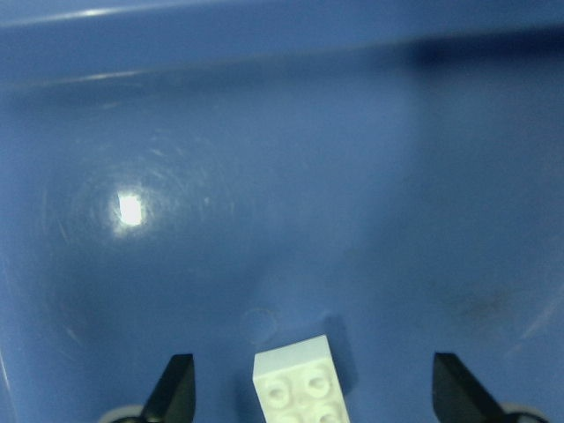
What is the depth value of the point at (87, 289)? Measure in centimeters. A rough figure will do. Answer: 18 centimeters
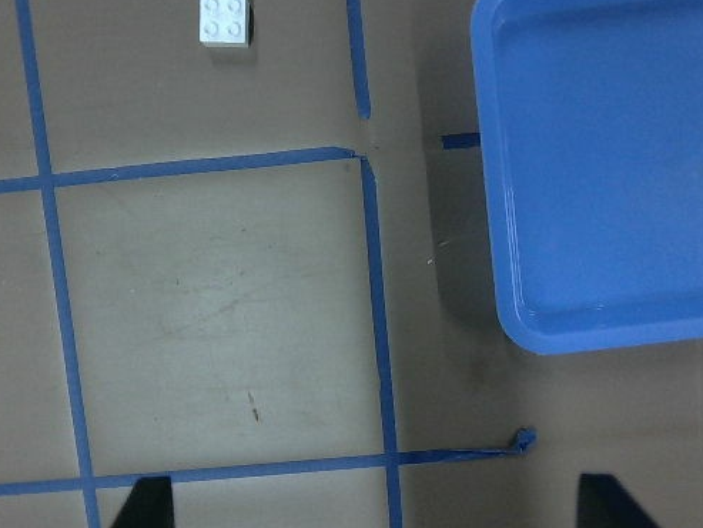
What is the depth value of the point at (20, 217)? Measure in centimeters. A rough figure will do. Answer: 49 centimeters
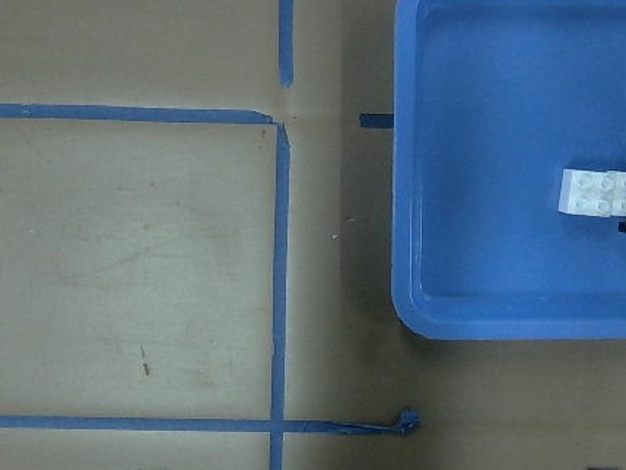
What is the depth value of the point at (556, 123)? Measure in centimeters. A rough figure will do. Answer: 50 centimeters
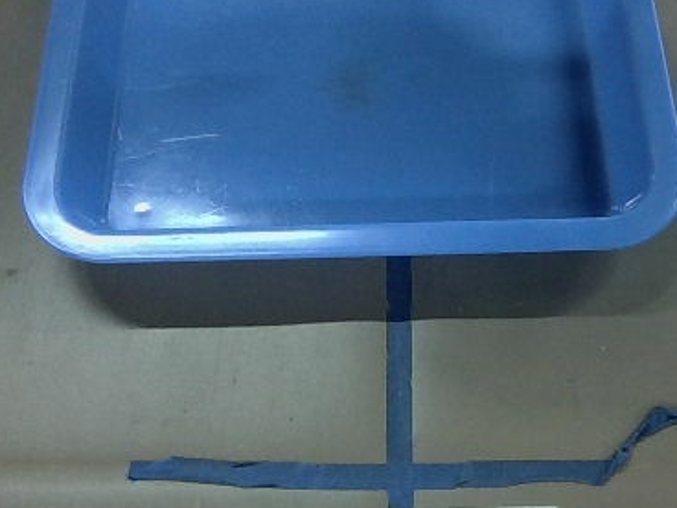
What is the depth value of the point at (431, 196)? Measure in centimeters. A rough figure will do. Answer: 37 centimeters
